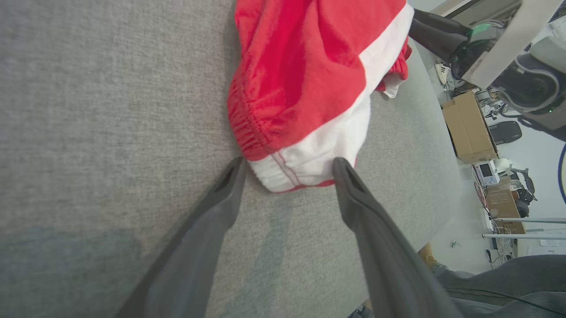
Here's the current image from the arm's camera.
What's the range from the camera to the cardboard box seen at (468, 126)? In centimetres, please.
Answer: The distance from the camera to the cardboard box seen at (468, 126) is 196.7 cm.
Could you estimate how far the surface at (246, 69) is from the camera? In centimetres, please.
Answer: The surface at (246, 69) is at a depth of 9.9 cm.
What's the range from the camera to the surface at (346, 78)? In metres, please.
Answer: From where the picture was taken, the surface at (346, 78) is about 0.103 m away.
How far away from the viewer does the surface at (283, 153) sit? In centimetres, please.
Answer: The camera sees the surface at (283, 153) at a depth of 9.7 cm.
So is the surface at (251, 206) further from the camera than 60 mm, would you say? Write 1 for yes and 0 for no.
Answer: 1
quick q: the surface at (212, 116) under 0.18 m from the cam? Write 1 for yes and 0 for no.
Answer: 1
